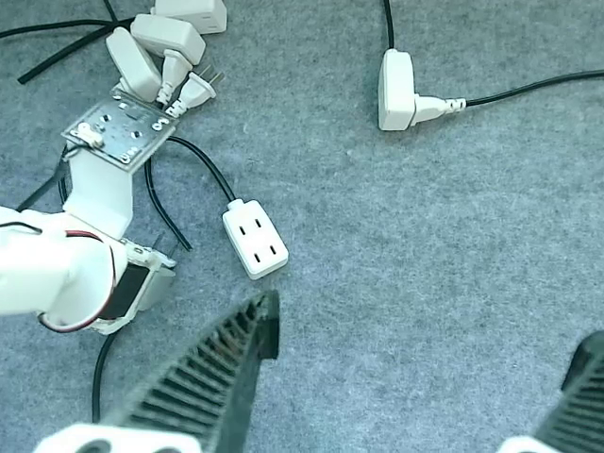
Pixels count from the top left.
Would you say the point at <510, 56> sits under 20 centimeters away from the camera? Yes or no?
No.

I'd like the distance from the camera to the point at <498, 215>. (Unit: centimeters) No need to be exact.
It's about 29 centimeters away.

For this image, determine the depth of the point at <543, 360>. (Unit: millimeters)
I'd say 274 millimeters.

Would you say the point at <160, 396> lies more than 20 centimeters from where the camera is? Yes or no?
No.

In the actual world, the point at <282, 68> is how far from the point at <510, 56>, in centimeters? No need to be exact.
My estimate is 17 centimeters.

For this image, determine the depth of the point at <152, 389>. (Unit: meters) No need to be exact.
I'd estimate 0.09 meters.

